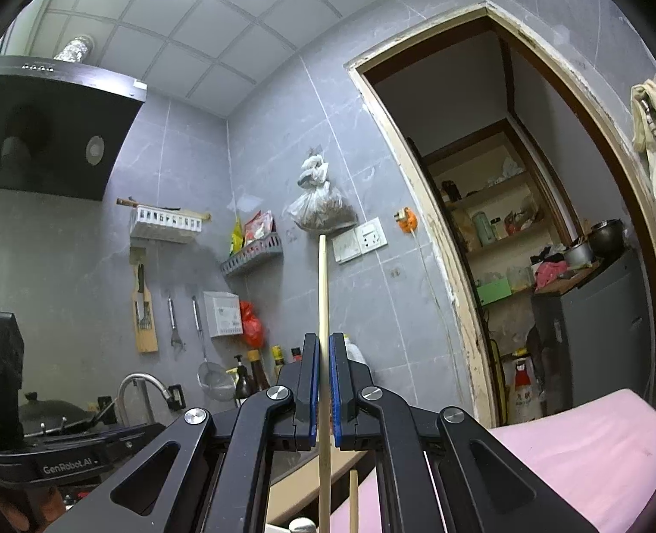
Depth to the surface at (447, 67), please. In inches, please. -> 48.1 in
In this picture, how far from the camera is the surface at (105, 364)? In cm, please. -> 51.4 cm
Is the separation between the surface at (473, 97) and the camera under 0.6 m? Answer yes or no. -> no
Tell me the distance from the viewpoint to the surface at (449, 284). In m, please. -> 0.642 m
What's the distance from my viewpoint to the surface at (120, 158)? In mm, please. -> 734 mm
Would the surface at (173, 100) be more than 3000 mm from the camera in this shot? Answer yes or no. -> no
